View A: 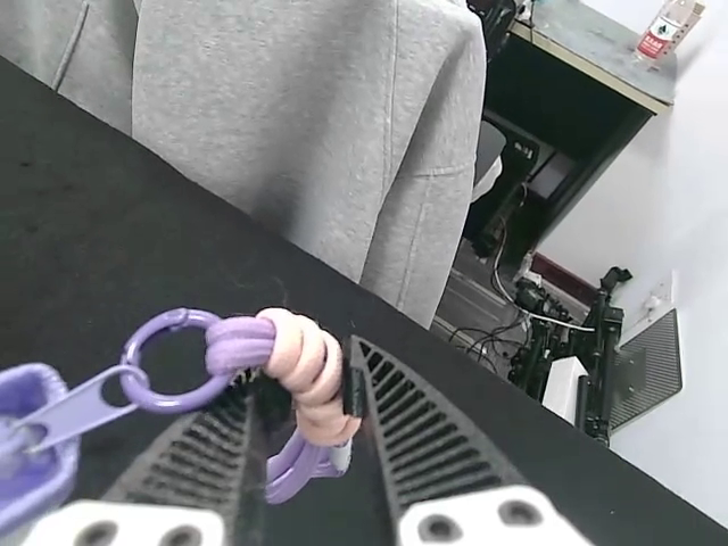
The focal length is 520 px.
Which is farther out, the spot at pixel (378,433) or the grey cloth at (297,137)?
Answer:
grey cloth at (297,137)
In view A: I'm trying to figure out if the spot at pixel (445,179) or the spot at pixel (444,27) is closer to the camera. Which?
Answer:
spot at pixel (444,27)
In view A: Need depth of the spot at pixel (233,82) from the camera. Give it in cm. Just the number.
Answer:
43.9
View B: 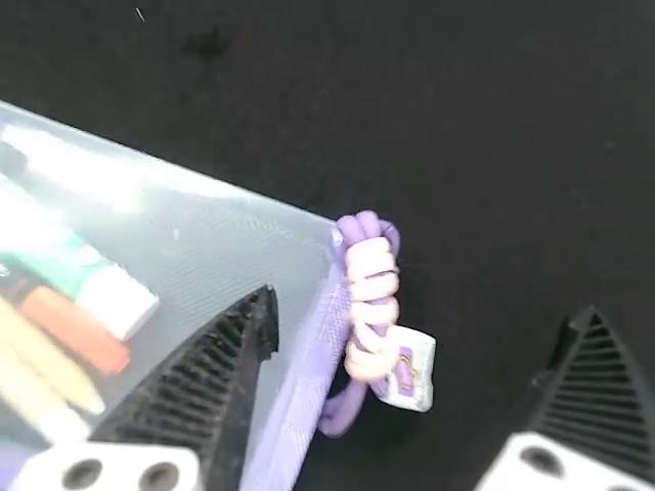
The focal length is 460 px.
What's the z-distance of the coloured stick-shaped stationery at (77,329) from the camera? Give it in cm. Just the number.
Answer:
15.9
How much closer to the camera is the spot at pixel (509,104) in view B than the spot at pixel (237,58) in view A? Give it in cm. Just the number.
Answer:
17.7
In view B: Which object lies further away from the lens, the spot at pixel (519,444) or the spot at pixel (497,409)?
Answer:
spot at pixel (497,409)
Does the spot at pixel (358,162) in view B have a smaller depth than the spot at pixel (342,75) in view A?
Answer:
yes
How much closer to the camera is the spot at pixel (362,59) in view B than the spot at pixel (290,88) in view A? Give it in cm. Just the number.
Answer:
19.3
